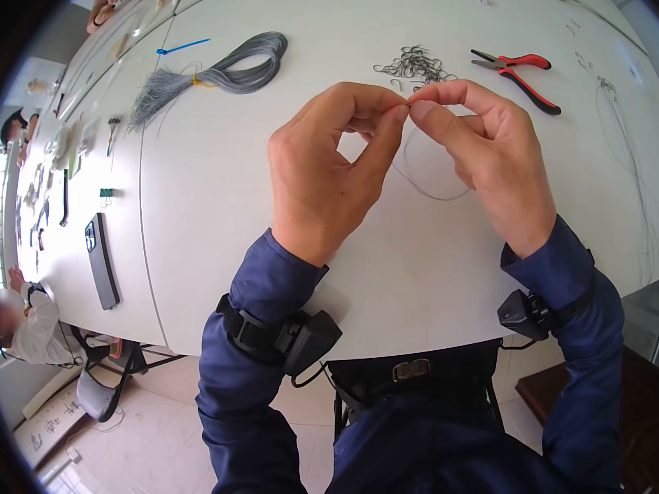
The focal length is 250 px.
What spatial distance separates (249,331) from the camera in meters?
0.19

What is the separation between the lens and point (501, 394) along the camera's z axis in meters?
0.93

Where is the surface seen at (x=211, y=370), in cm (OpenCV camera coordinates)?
(-11.6, 11.5, 20.2)

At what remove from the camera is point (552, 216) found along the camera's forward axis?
0.12 meters

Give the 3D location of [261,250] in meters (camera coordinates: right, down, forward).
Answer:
(-0.050, 0.002, 0.182)

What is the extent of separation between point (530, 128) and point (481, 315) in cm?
18.6

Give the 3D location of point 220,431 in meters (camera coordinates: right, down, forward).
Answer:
(-0.124, 0.193, 0.198)

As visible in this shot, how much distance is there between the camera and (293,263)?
6.79 inches

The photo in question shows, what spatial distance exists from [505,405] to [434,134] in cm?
151.6

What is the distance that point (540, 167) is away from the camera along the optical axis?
4.45 inches

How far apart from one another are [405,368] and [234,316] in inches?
11.75

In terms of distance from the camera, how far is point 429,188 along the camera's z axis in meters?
0.21

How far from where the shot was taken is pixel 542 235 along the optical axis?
0.12m

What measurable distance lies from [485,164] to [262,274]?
0.538ft

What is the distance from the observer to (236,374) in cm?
19.6

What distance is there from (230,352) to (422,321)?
18.3cm

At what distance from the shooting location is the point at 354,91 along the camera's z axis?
118 millimetres
